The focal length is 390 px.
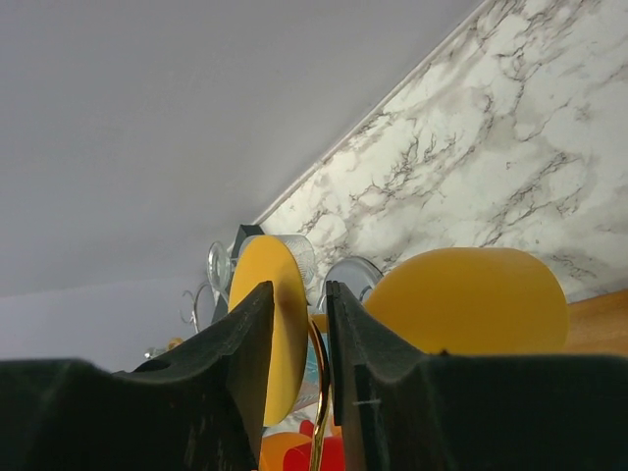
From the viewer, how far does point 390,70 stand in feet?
1.637

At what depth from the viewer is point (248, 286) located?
0.165 m

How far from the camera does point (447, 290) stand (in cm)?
19.0

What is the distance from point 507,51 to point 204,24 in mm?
309

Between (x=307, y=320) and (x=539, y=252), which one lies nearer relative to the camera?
(x=307, y=320)

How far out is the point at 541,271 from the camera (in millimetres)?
220

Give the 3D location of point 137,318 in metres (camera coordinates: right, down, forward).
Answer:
(-0.479, 0.214, 1.022)

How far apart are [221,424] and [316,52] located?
0.447m

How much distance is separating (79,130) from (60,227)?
0.293 m

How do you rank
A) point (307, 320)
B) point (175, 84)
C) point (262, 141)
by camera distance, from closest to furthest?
point (307, 320)
point (175, 84)
point (262, 141)

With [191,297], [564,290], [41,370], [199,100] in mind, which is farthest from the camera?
[191,297]

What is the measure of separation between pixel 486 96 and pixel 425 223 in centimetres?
16.2

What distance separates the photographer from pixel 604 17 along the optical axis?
1.081 ft

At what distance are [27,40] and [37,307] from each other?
0.788m

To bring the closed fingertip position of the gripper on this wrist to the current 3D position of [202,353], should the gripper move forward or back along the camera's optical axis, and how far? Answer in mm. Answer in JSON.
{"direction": "back", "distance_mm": 71}

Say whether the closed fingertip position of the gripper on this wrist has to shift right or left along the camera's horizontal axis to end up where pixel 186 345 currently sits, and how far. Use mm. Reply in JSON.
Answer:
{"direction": "left", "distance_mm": 23}

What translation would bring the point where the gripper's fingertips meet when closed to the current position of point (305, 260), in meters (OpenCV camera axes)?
(-0.015, 0.021, 0.562)

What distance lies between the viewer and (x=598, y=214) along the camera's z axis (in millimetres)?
340

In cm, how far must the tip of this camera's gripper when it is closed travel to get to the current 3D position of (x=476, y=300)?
9.4

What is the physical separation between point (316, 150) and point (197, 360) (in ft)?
1.974

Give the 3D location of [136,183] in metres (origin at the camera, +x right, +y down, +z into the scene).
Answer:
(-0.285, -0.087, 0.604)

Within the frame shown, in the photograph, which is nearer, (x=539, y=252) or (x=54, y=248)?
(x=539, y=252)

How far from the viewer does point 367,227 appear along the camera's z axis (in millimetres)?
580

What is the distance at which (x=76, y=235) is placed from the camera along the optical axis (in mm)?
716

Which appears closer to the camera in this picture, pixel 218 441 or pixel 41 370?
pixel 41 370

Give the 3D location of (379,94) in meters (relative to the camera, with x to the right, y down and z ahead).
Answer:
(0.087, -0.202, 0.538)

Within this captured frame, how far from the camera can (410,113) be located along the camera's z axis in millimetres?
505
